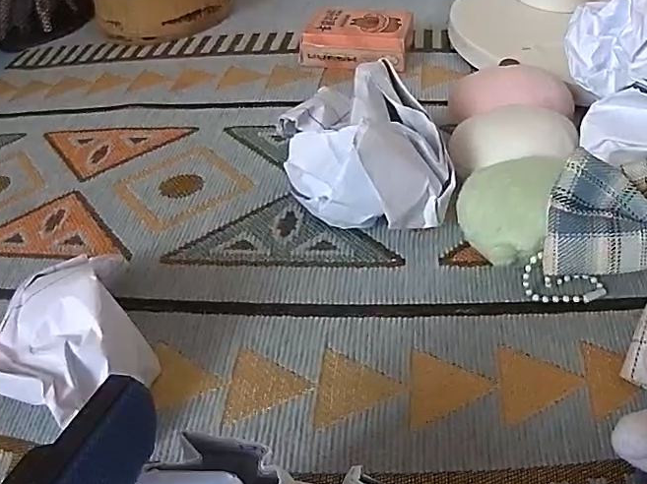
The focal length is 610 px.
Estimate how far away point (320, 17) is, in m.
0.327
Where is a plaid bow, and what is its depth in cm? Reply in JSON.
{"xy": [605, 226], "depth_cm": 17.6}
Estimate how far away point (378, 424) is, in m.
0.161
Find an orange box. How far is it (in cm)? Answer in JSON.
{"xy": [342, 35], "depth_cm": 30.9}
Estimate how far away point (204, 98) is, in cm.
29.5
